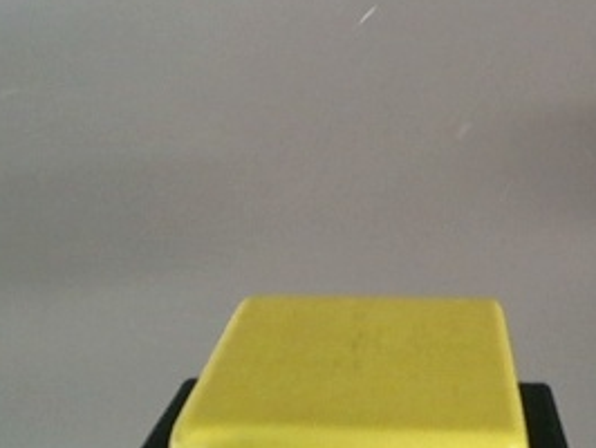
### From where this photo was taken, how far away is the surface at (455, 260)? (Unit: m)
0.419 m

### I'd like the distance from the camera to the surface at (379, 21). (Unit: m)
0.372 m

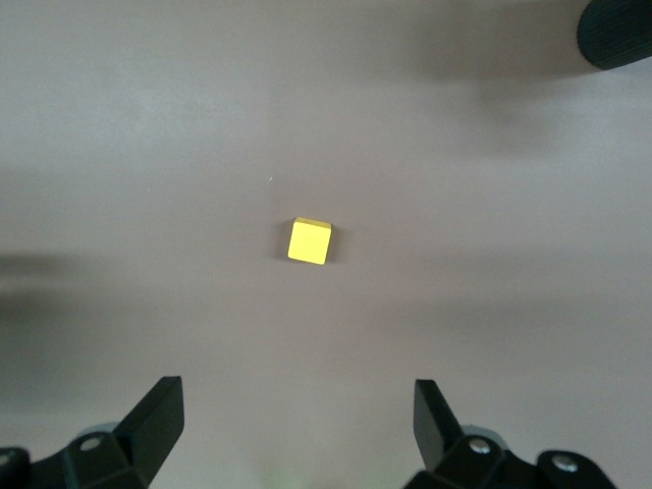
### From where this photo was taken, how far away is the surface at (234, 93)? (Unit: m)
0.526 m

### I'd like the distance from the camera to the surface at (572, 142). (Unit: m)
0.539 m

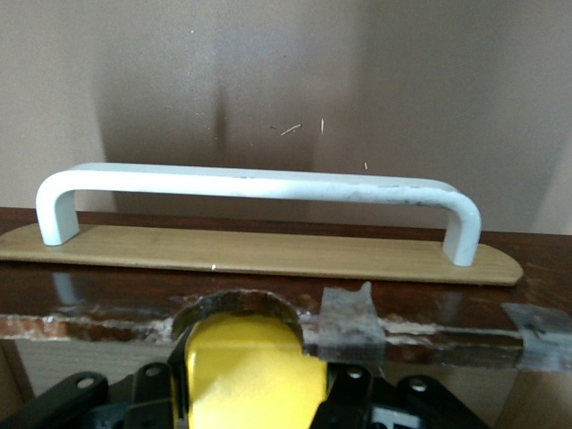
### From where this photo was taken, how far away is the surface at (77, 184)? (Unit: m)
0.123 m

### I'd like the distance from the camera to the surface at (257, 281). (Unit: m)
0.124 m

